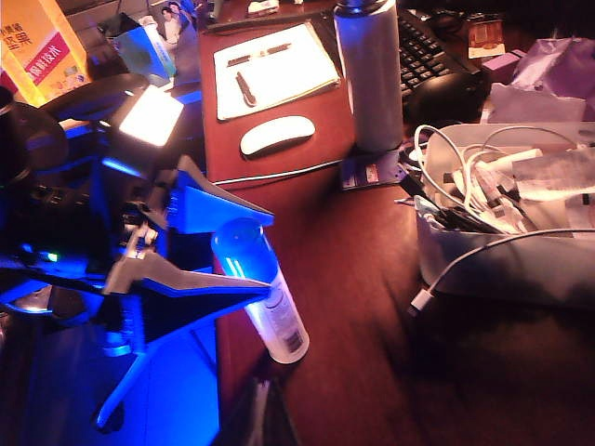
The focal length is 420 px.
Would lining up on the box at 544,269 mean heading right? (yes/no) -> Yes.
How far ahead of your fingertips is the box at 544,269, counting only the way the gripper faces? Round it. -> Approx. 20 cm.
